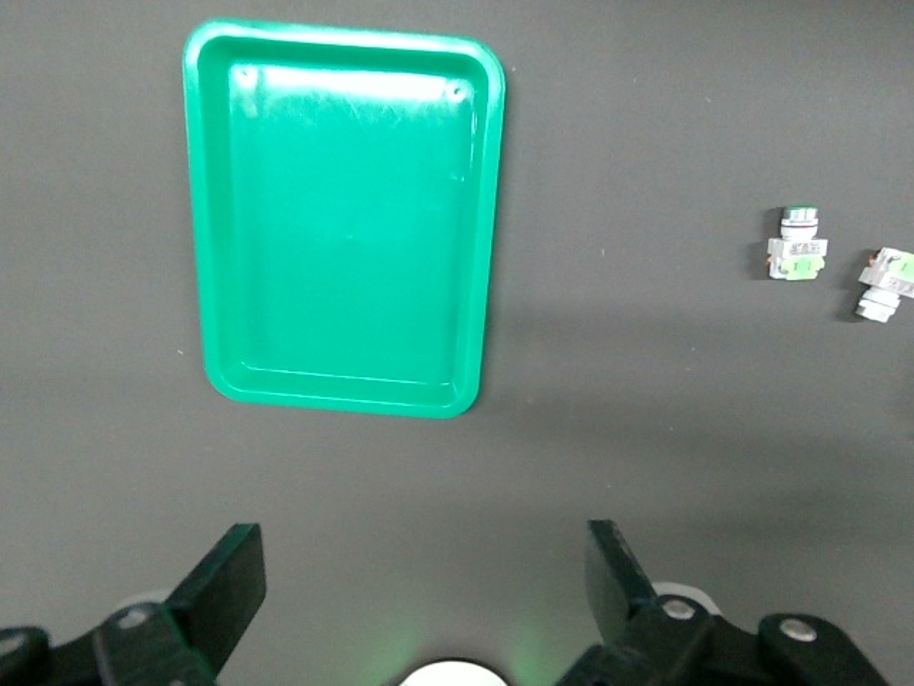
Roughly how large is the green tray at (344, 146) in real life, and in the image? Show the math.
Actual span ~ 33.1 cm
Edge pixels: (319, 408), (348, 29)
Span in pixels = sqrt((348 - 319)**2 + (408 - 29)**2) = 380 px
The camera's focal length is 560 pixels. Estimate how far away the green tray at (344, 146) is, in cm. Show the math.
Distance from the camera = focal length * actual span / span in pixels = 560 * 33.1 / 380 = 48.8 cm
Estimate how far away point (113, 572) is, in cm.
64.6
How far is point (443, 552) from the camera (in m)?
0.62
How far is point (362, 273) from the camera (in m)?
0.52
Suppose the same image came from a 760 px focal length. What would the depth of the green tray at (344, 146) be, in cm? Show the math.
Distance from the camera = focal length * actual span / span in pixels = 760 * 33.1 / 380 = 66.2 cm
